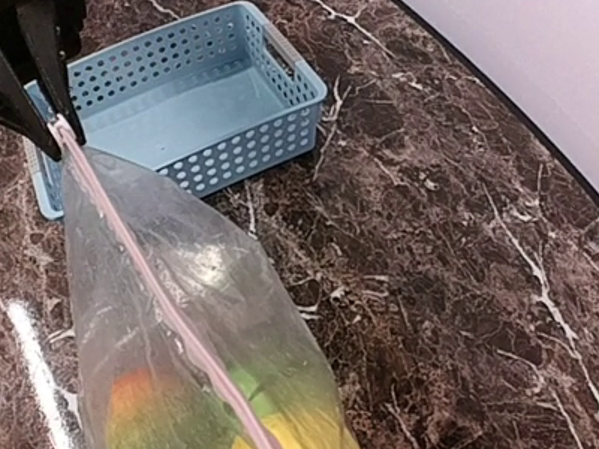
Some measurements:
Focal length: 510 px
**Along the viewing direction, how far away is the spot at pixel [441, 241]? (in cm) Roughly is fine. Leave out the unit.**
50

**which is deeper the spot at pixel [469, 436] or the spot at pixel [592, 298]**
spot at pixel [592, 298]

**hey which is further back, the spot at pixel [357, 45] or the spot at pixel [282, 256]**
spot at pixel [357, 45]

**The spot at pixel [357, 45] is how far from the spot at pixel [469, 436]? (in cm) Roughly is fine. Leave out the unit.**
51

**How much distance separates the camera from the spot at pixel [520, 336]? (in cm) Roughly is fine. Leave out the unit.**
45

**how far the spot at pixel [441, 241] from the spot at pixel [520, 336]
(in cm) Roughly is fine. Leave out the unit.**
12

